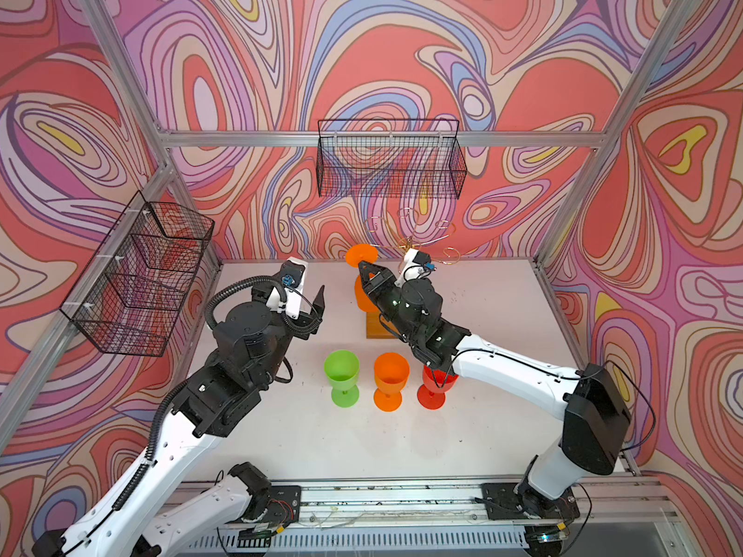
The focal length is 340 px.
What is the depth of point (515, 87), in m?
0.863
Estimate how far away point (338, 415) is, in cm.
88.3
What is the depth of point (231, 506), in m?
0.593
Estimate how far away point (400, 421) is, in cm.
87.1
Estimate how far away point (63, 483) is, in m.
0.620
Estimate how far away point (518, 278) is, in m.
1.226
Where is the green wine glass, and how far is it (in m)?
(343, 367), 0.838 m
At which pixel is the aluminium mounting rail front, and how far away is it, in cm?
(396, 519), 73.6 cm
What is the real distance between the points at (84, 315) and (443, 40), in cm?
96.3
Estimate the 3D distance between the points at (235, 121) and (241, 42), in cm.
18.4
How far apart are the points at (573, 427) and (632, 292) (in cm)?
59.1
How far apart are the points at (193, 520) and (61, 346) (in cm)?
38.2
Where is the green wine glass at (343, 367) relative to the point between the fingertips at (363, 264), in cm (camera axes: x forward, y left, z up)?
9.0, 5.0, -24.7
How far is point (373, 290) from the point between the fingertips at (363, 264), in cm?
11.0
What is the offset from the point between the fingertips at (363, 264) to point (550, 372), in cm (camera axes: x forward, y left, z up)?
-26.0, -26.8, -17.7
